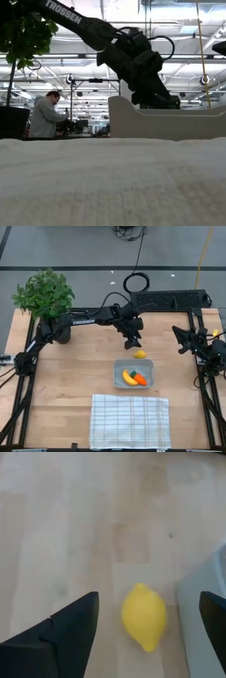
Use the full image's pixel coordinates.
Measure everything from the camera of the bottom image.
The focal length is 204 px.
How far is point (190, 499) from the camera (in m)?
0.30
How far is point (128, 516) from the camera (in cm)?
25.4
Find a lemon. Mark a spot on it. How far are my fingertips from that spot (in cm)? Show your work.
Where the fingertips would meet: pixel (151, 602), depth ≈ 11.0 cm
Lemon: pixel (144, 616), depth ≈ 17.7 cm
Forward = object depth - fingertip depth = 17.7 - 11.0 = 6.7 cm
Right of the fingertips ≈ 0.0 cm
Down from the fingertips ≈ 2.4 cm
Distance = √(forward² + right² + down²) = √(6.7² + 0.0² + 2.4²) = 7.1 cm
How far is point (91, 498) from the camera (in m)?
0.25
